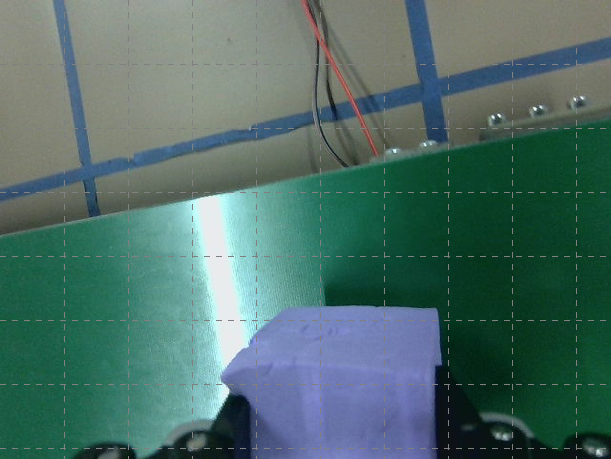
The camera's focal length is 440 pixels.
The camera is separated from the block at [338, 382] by 135 mm.
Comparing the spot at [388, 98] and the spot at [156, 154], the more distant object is the spot at [156, 154].
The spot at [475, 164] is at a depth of 164 mm.
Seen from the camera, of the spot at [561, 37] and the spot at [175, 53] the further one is the spot at [175, 53].
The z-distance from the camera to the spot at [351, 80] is 248 mm.
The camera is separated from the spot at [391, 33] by 239 mm.
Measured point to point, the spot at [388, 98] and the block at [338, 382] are 163 mm apart.
